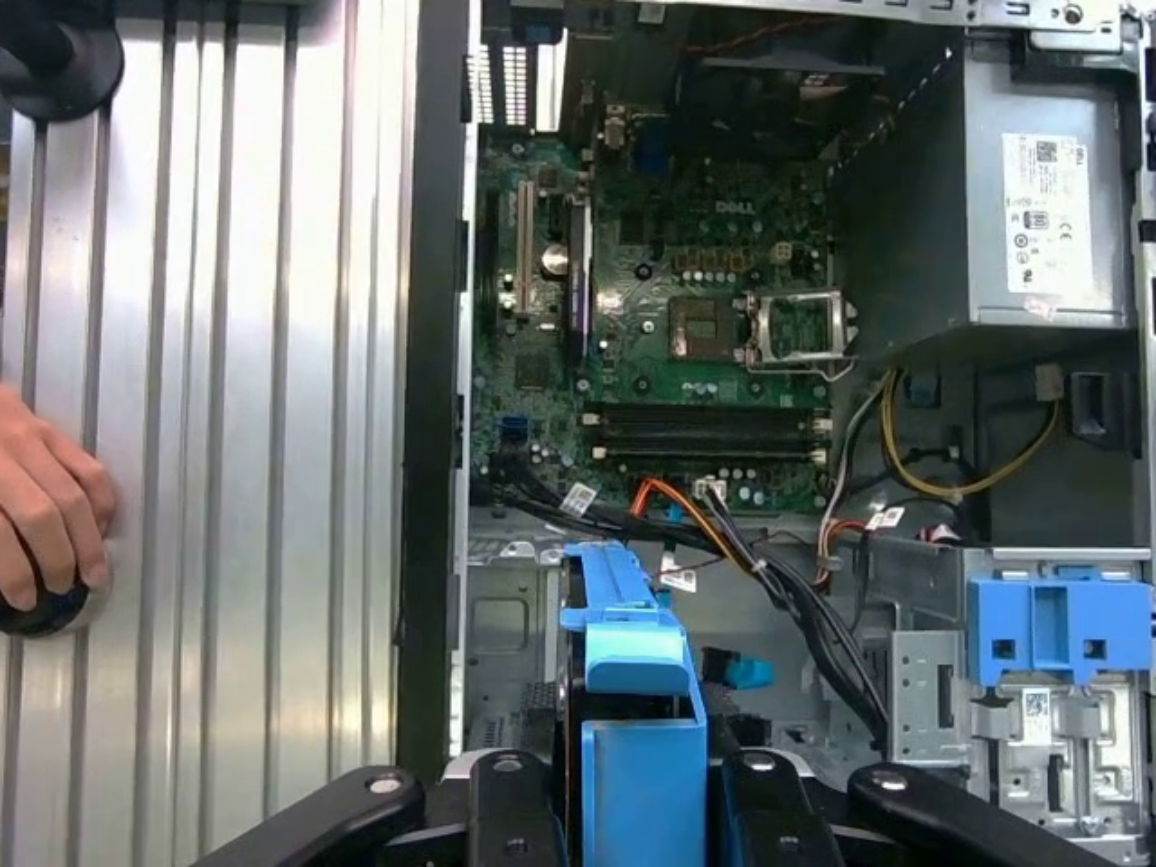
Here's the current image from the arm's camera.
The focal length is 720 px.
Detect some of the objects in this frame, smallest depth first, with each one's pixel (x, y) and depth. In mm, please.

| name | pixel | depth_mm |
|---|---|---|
| gray power supply | [990, 208] | 338 |
| black cable bundle | [835, 651] | 372 |
| black cable bundle | [513, 484] | 411 |
| black round knob | [51, 615] | 416 |
| black round knob | [51, 69] | 458 |
| green motherboard | [629, 318] | 465 |

